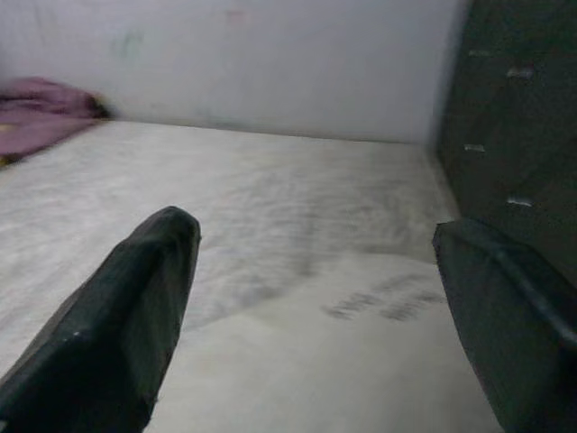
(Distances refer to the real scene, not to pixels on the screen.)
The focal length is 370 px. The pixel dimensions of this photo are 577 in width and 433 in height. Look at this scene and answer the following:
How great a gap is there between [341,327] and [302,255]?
1.224 ft

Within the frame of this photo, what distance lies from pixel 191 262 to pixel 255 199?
2.848ft

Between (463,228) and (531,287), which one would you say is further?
(463,228)

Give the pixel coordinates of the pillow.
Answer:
(361,362)

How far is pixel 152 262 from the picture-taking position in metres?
0.07

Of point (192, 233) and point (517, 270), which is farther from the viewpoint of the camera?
point (192, 233)

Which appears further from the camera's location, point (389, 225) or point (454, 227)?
point (389, 225)

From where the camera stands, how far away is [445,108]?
1037 millimetres

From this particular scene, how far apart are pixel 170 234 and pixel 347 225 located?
0.80 metres

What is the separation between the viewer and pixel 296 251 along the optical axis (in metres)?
0.78

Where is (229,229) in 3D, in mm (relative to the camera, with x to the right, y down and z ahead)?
(-141, 40, 845)

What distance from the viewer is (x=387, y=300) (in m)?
0.44

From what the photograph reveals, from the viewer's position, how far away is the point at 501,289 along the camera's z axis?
7.1 centimetres

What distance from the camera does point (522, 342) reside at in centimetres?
6.6

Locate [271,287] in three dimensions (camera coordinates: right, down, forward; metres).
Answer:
(-0.036, 0.141, 0.692)

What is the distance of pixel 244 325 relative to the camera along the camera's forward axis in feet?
1.43

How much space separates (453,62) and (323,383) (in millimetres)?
964

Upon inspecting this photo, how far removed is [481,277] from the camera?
0.08 meters
